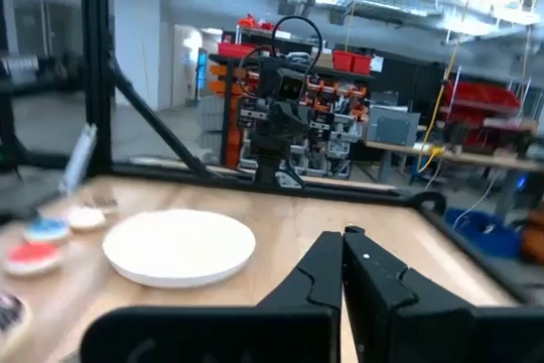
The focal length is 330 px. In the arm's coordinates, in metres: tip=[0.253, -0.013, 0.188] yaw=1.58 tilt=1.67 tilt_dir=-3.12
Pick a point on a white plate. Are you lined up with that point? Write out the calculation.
White plate: pixel (178, 247)
Going straight down, the gripper lands: below the picture
Offset right in the picture ≈ -0.169 m
Offset up in the picture ≈ 0.309 m
Picture right, in the arm's axes = (cos(yaw), sin(yaw)) = (cos(1.58), sin(1.58)) = (-0.009, 1.000)
Picture up, in the arm's axes = (-sin(yaw), cos(yaw)) = (-1.000, -0.009)
Move = offset right · picture right + offset up · picture up = -0.169 · (-0.009, 1.000) + 0.309 · (-1.000, -0.009) = (-0.307, -0.172) m
Goal = tip + move = (0.253, -0.013) + (-0.307, -0.172) = (-0.054, -0.185) m
Length of the move = √((-0.307)² + (-0.172)²) = 0.352 m
Lined up (within 0.02 m)? 0.352 ≥ 0.02, so no
